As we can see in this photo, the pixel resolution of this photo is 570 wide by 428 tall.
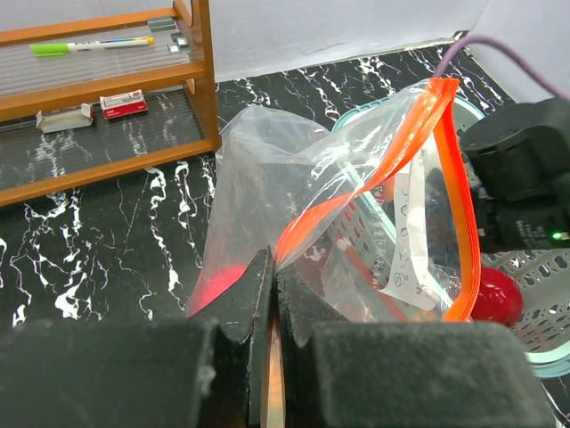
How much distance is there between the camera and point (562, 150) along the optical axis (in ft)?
0.746

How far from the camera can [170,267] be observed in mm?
452

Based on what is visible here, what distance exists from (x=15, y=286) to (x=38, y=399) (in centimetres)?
49.9

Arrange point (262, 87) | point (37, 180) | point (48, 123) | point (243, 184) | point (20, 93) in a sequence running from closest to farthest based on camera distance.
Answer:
point (243, 184)
point (20, 93)
point (37, 180)
point (48, 123)
point (262, 87)

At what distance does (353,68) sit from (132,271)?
56.7 cm

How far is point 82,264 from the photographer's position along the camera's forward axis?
0.443m

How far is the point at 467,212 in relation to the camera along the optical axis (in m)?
0.185

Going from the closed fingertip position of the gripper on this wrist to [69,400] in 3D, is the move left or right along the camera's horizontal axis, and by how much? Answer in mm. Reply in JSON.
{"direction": "left", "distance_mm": 16}

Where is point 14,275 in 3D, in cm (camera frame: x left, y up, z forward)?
(32.8, -7.3, 42.8)

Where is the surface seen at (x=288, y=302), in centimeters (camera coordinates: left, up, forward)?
(-0.3, -2.3, 9.3)

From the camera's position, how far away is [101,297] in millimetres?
424

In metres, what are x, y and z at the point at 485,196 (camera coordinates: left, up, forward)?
(-0.177, 0.017, 0.296)

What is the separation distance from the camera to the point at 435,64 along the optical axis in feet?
2.420

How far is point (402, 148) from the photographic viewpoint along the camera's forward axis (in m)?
0.144

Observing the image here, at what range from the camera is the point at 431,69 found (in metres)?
0.727

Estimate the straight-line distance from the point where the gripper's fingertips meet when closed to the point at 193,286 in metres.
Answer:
0.318

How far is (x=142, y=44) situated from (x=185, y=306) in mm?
331

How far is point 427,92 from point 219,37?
55.1 centimetres

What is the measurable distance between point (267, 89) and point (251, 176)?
0.507 m

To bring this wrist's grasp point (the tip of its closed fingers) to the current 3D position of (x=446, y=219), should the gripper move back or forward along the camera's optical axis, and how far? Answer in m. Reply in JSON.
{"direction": "forward", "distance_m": 0.048}

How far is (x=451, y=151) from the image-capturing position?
165mm

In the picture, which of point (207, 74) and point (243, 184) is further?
point (207, 74)

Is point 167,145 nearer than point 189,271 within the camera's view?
No

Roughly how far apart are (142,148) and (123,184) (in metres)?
0.072

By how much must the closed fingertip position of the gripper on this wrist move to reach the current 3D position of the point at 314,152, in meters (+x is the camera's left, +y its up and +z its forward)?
(-0.020, 0.051, 0.028)

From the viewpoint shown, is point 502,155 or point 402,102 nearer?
point 402,102

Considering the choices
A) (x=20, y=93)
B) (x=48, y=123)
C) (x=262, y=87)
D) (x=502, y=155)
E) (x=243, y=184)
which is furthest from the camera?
(x=262, y=87)
